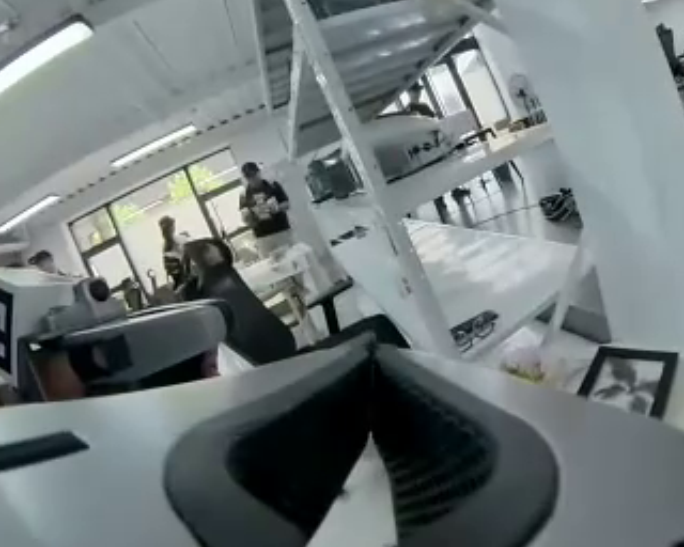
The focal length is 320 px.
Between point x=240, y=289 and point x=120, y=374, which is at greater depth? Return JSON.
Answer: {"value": "point x=240, y=289"}
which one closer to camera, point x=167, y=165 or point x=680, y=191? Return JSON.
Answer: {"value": "point x=680, y=191"}
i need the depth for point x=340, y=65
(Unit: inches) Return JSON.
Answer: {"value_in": 32.5}
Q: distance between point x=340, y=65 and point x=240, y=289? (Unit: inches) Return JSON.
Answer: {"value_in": 36.3}
